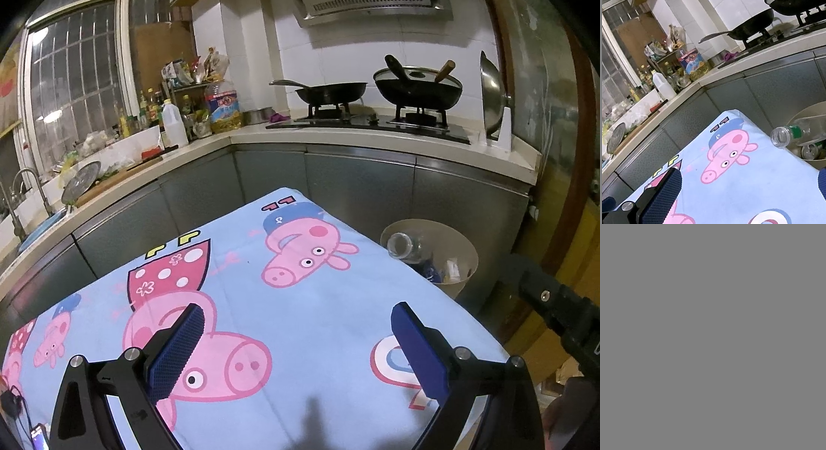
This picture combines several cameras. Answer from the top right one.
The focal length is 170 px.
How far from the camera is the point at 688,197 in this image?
380mm

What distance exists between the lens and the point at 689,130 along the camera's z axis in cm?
106.5

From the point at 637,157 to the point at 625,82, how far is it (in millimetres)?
962

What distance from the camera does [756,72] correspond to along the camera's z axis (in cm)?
72.9

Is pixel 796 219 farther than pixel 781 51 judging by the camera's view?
No

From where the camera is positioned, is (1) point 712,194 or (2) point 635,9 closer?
(1) point 712,194

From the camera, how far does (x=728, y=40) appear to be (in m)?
1.354

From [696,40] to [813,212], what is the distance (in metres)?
1.464

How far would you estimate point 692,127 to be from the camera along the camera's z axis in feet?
3.526

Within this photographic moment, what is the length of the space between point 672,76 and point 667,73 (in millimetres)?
59

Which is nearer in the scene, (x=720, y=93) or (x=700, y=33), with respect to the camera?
(x=720, y=93)

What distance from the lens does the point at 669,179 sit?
10.1 cm

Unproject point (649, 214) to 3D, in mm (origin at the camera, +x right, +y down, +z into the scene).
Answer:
(-37, 52, 75)

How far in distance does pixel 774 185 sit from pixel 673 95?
106.6 centimetres

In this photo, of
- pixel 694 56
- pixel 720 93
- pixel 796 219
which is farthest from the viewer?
pixel 694 56

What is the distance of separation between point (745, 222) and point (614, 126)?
1.371m

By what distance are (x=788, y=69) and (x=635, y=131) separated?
88.4 centimetres

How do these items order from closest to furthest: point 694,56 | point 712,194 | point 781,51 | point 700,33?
1. point 712,194
2. point 781,51
3. point 694,56
4. point 700,33

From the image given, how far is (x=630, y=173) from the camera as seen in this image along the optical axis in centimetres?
85.0

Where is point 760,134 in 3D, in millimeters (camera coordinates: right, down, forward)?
(111, 54, 406)

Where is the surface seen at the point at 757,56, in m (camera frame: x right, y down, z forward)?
(0.165, -0.228, 0.656)

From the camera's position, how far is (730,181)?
1.117 feet

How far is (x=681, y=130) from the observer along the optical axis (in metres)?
1.038
